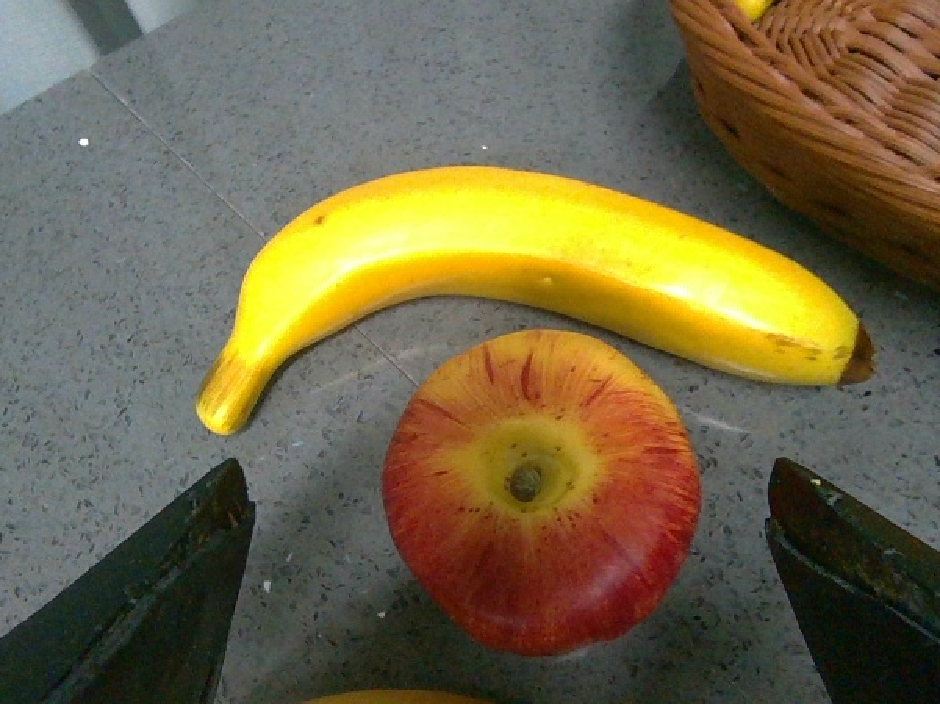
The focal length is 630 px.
A graduated filter darkens the photo progressively toward its bottom edge. Which of the banana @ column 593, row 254 or the apple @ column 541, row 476 gets darkened more?
=> The apple
Compared with the apple, does the banana have more room between it and the photo's top edge?
=> No
